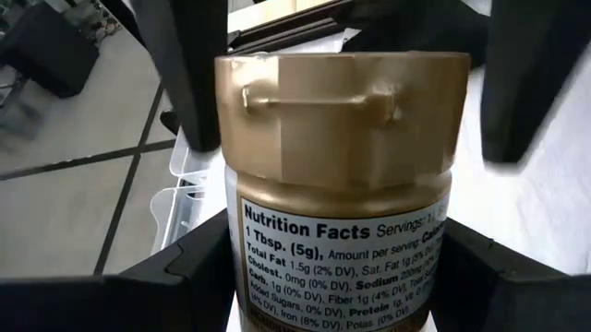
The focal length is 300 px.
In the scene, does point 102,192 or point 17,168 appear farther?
point 17,168

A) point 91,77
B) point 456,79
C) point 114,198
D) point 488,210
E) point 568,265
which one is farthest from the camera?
point 91,77

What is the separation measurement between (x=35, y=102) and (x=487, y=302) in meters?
3.881

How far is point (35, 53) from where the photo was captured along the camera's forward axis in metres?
2.344

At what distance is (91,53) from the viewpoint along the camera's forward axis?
9.255 feet

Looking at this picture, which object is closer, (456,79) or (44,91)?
(456,79)

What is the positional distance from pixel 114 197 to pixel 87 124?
36.88 inches

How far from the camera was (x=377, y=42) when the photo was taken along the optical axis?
419mm

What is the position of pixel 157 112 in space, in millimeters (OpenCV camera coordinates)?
(-972, -390, 2069)

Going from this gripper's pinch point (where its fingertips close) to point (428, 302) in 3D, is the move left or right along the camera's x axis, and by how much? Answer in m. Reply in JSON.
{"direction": "right", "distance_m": 0.024}

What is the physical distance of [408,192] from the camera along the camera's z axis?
6.2 cm

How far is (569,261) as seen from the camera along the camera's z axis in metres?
0.265

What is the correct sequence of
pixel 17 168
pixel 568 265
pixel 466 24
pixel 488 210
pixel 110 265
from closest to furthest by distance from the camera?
pixel 568 265
pixel 488 210
pixel 466 24
pixel 110 265
pixel 17 168

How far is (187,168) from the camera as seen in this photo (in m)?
0.427

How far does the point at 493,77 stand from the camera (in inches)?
2.60

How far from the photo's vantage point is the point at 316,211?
0.060 m

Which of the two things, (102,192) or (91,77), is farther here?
(91,77)

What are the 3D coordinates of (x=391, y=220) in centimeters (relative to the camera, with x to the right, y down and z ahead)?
(1.9, 1.1, 6.1)

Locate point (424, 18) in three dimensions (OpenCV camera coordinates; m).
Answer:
(0.172, -0.204, 0.403)

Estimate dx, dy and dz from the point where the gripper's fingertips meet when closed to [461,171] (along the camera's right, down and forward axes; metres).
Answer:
(0.175, -0.016, 0.226)

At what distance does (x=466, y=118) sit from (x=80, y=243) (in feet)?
6.798

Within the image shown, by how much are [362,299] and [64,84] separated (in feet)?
10.848

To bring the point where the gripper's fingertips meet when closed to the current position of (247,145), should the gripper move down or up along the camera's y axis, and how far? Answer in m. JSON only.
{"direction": "up", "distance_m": 0.024}

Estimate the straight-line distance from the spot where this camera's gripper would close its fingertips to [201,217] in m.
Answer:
0.368

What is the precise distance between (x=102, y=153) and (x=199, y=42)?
95.18 inches

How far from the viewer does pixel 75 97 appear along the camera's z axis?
267.0 centimetres
